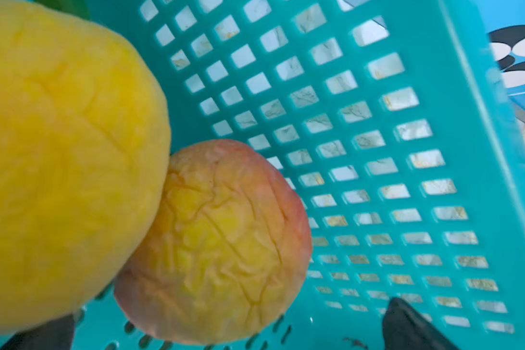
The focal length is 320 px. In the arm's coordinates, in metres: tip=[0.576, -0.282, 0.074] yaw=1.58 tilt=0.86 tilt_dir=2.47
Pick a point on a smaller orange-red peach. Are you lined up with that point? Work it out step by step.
Smaller orange-red peach: at (216, 246)
Where the gripper would land, going straight down: (222, 315)
Offset right in the image ≈ -0.008 m
Offset up in the image ≈ 0.020 m
Image right, in the arm's axes = (cos(yaw), sin(yaw)) = (cos(1.58), sin(1.58)) = (-0.009, 1.000)
Image up, in the arm's axes = (-sin(yaw), cos(yaw)) = (-1.000, -0.009)
Move = offset right × image right + offset up × image up = -0.008 × (-0.009, 1.000) + 0.020 × (-1.000, -0.009) = (-0.020, -0.008) m
Target = tip + move = (0.576, -0.282) + (-0.020, -0.008) = (0.556, -0.290) m
Length of the move = √((-0.020)² + (-0.008)²) = 0.022 m
Lined up (within 0.02 m)? 0.022 ≥ 0.02, so no
